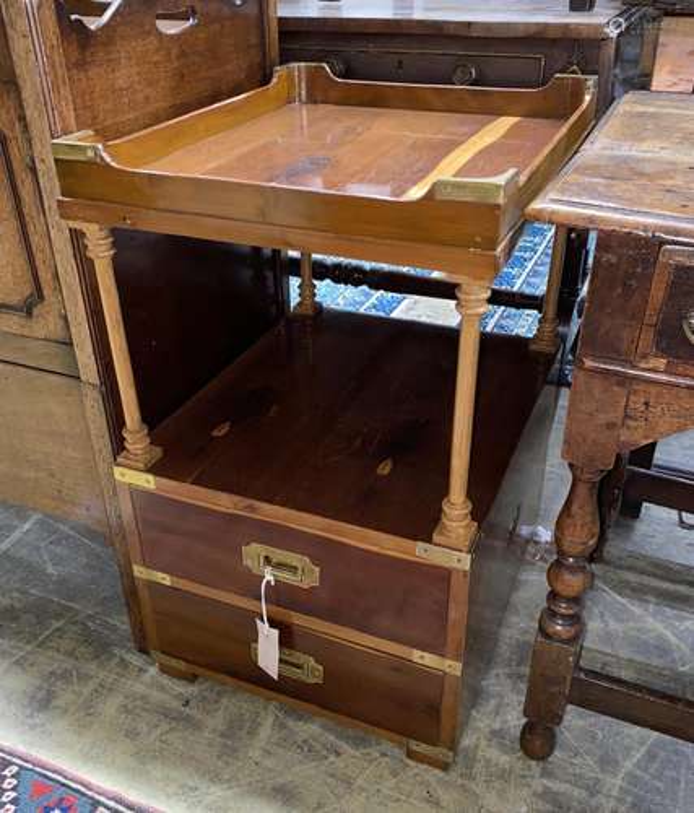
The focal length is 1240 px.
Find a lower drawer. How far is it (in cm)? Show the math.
Location: (303, 665)
Endpoints: (153, 613), (439, 714)
Span in pixels = √((439 − 153)² + (714 − 613)²) = 303 px
Real span ≈ 35.5 cm
Distance = focal length × real span ÷ span in pixels = 1240 × 35.5 ÷ 303 = 145.3 cm
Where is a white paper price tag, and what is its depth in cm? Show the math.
Location: (268, 649)
Endpoints: (259, 618), (273, 678)
Span in pixels = √((273 − 259)² + (678 − 618)²) = 62 px
Real span ≈ 7.2 cm
Distance = focal length × real span ÷ span in pixels = 1240 × 7.2 ÷ 62 = 144.0 cm
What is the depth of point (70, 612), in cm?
169.7
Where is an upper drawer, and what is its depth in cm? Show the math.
Location: (298, 571)
Endpoints: (138, 522), (447, 617)
Span in pixels = √((447 − 138)² + (617 − 522)²) = 323 px
Real span ≈ 36.1 cm
Distance = focal length × real span ÷ span in pixels = 1240 × 36.1 ÷ 323 = 138.6 cm
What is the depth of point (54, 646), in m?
1.64
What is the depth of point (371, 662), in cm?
141.5
